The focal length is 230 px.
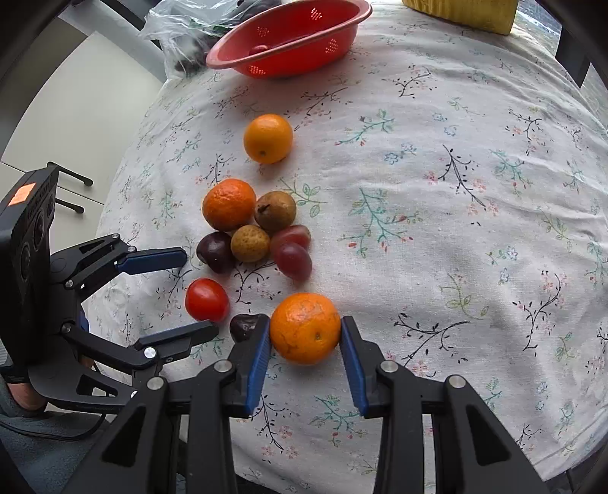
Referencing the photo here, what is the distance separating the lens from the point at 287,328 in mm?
107

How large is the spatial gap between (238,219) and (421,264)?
0.389ft

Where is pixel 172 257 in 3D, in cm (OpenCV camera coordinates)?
(-10.9, -0.5, 17.0)

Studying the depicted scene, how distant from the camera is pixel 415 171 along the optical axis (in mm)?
132

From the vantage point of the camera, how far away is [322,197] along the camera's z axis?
15.4cm

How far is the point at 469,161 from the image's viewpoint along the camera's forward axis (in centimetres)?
12.0

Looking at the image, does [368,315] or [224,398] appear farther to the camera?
[368,315]

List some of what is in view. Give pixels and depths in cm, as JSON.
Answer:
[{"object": "dark plum", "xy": [245, 326], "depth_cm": 13.5}, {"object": "floral worktop", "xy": [437, 160], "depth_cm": 12.8}, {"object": "small mandarin", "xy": [305, 328], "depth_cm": 10.6}]

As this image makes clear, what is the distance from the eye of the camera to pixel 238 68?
170mm

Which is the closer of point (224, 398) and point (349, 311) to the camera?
point (224, 398)

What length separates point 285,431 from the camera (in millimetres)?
134

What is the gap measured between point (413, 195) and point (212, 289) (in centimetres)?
14.4

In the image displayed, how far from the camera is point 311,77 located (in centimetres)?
18.3

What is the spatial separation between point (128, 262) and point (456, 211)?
0.233 metres

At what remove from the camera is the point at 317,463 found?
0.120 metres

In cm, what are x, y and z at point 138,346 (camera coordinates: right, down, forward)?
(-9.4, 4.7, 10.1)

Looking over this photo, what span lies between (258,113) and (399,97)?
134mm

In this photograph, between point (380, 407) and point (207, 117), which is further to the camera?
point (207, 117)
